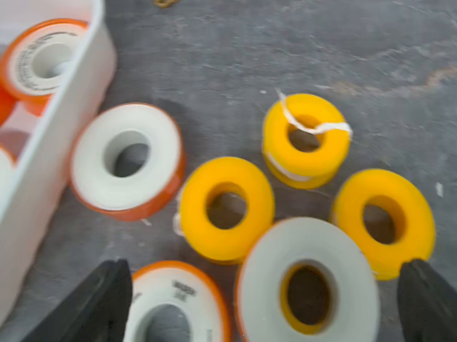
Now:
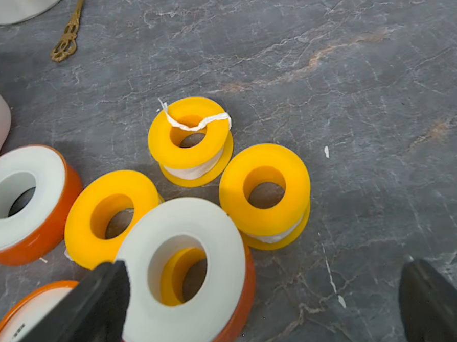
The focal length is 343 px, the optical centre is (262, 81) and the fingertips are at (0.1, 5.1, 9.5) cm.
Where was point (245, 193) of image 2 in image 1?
[362, 217]
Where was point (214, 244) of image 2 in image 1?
[348, 280]
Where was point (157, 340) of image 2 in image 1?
out of view
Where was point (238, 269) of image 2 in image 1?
[373, 315]
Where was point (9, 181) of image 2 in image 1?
[122, 136]
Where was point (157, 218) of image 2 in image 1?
[288, 233]
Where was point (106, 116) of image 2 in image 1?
[209, 84]
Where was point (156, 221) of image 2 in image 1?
[287, 236]
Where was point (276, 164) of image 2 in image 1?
[398, 198]
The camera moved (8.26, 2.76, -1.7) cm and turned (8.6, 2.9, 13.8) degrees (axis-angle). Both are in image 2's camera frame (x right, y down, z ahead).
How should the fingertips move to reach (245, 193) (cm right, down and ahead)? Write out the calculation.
Match in image 1: (362, 217)
Lens distortion: small
With the camera's turn undone = (362, 217) rotated by (-8.6, -2.9, -13.8) degrees = (387, 249)
Parallax in x = 387 − 245 = 142 px
Pixels from centre = 387 − 262 = 125 px
Depth = (focal length × move right − pixels from centre × move ahead) / parallax = (343 × 8.26 − 125 × (-1.7)) / 142 = (2833.18 − (-212.5)) / 142 = 3045.68 / 142 = 21.4 cm
Right of the camera ≈ -1.1 cm
Down from the camera ≈ 6.5 cm
From the fingertips = (right, down, depth) − fingertips = (-1.1, 6.5, 21.4) − (0.1, 5.1, 9.5) = (-1.2, 1.4, 11.9) cm
Is that point where the fingertips would close? no
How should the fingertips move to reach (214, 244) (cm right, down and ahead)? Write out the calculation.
Match in image 1: (348, 280)
Lens distortion: small
With the camera's turn undone = (348, 280) rotated by (-8.6, -2.9, -13.8) degrees = (393, 324)
Parallax in x = 393 − 214 = 179 px
Pixels from centre = 393 − 262 = 131 px
Depth = (focal length × move right − pixels from centre × move ahead) / parallax = (343 × 8.26 − 131 × (-1.7)) / 179 = (2833.18 − (-222.7)) / 179 = 3055.88 / 179 = 17.1 cm
Right of the camera ≈ -2.4 cm
Down from the camera ≈ 7.5 cm
From the fingertips = (right, down, depth) − fingertips = (-2.4, 7.5, 17.1) − (0.1, 5.1, 9.5) = (-2.5, 2.4, 7.6) cm
Is that point where the fingertips would close? no
